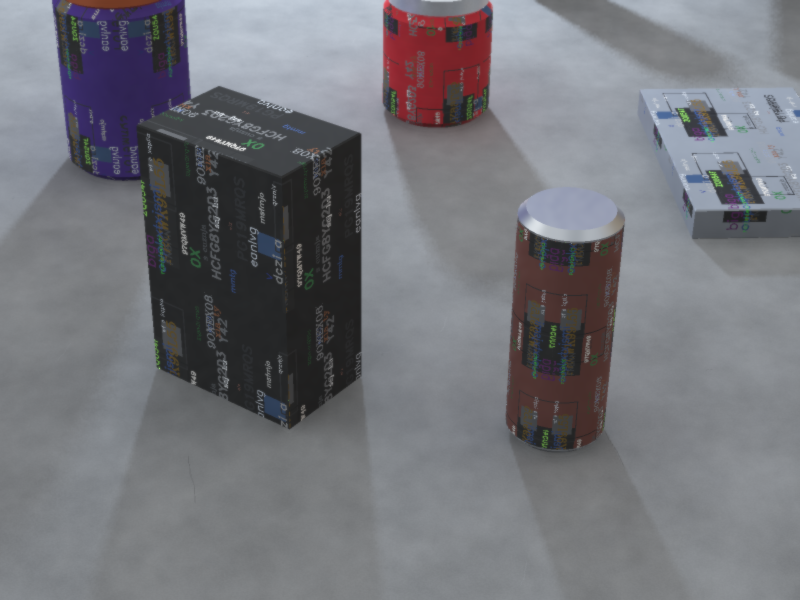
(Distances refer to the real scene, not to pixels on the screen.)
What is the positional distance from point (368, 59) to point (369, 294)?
368mm

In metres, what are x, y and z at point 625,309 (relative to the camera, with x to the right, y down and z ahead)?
(0.137, 0.006, 0.941)

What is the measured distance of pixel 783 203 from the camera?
101.4cm

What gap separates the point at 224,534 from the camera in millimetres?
759

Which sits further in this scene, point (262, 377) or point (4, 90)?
point (4, 90)

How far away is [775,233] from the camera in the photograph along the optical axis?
101.7 cm

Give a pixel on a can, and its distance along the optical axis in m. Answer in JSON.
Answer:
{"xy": [563, 317], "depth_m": 0.770}

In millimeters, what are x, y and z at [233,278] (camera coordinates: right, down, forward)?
(-87, -11, 806)

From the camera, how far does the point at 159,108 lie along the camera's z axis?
3.454 feet

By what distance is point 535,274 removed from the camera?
2.508 ft

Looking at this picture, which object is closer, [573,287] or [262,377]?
[573,287]

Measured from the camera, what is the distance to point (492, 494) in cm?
78.8

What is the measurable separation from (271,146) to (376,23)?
0.577 m

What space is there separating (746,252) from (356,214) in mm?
309

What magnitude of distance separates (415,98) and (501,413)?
364 millimetres

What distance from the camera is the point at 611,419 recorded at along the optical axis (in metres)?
0.844

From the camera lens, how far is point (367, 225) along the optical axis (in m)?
1.027

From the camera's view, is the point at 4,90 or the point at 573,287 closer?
the point at 573,287
